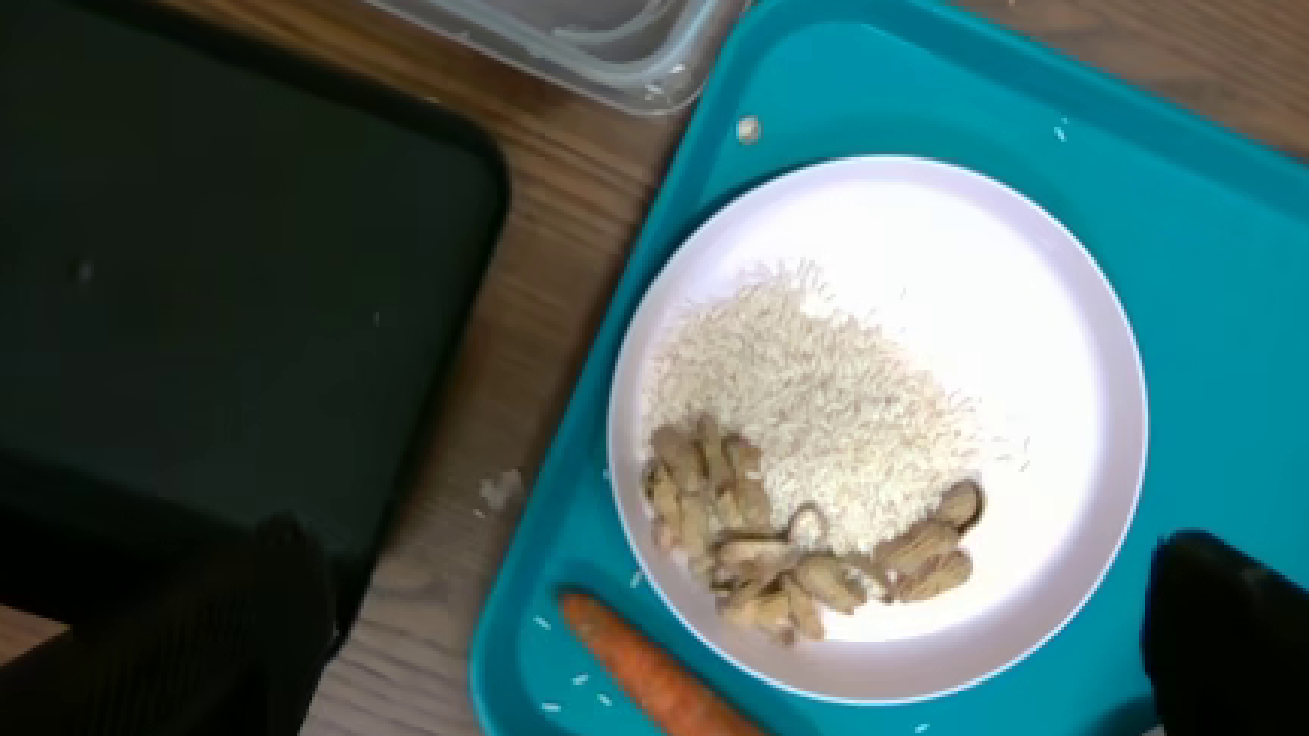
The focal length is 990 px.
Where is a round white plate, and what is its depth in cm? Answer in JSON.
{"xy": [943, 258], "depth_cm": 35.0}
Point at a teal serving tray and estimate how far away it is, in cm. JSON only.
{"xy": [1301, 295], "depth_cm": 36.8}
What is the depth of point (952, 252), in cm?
35.0
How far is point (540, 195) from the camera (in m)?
0.346
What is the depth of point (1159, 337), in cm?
36.3
